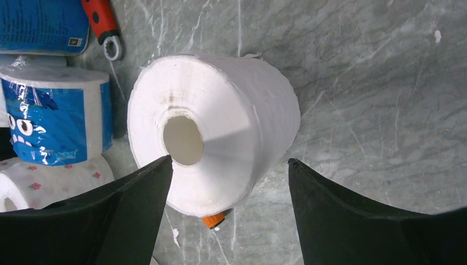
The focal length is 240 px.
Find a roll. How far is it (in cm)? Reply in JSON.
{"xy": [215, 111], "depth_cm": 14.3}
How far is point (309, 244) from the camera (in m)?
0.101
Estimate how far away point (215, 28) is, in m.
0.242
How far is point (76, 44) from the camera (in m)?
0.326
